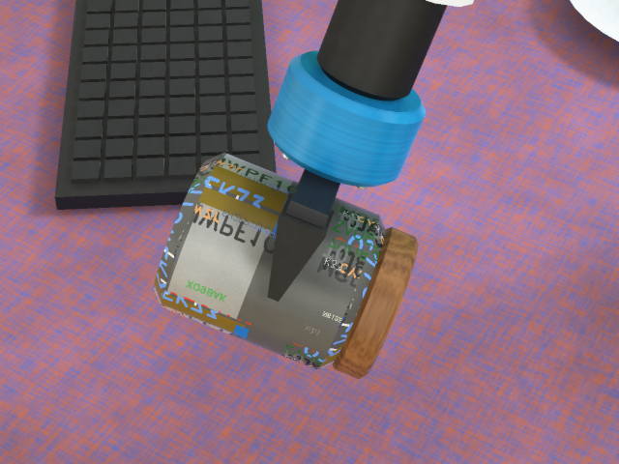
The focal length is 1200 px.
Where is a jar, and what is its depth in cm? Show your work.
Pixel: (238, 261)
Edges: (175, 223), (397, 312)
Span in the image = √((397 - 175)² + (312 - 223)²) = 239 px
Actual span ≈ 9.8 cm
Depth = focal length × actual span / span in the image = 1200 × 9.8 / 239 = 49.2 cm
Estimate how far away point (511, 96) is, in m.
0.792
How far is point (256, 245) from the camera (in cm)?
48.9
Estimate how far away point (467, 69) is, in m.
0.812
